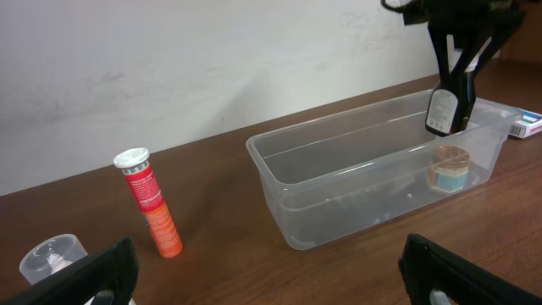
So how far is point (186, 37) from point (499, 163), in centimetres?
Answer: 58.5
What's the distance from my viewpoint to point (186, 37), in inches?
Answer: 21.7
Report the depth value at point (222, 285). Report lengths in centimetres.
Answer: 29.1
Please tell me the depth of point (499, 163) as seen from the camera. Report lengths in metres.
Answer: 0.402
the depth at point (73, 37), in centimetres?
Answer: 48.6
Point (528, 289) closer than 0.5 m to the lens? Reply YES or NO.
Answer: YES
